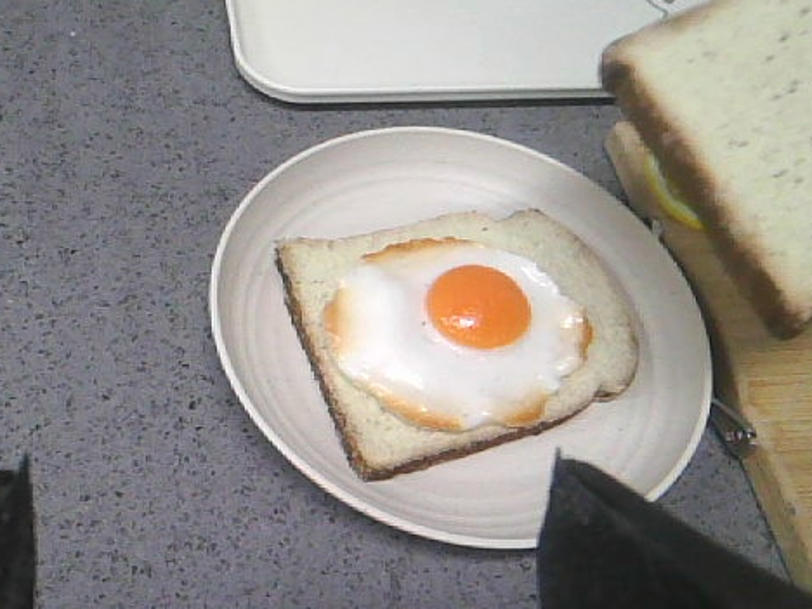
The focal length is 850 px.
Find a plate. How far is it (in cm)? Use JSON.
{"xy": [384, 177], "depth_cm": 39.5}
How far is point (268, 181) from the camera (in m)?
0.364
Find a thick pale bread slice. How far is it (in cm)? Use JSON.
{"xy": [384, 446], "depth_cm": 30.9}
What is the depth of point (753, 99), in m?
0.271
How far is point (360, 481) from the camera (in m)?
0.312
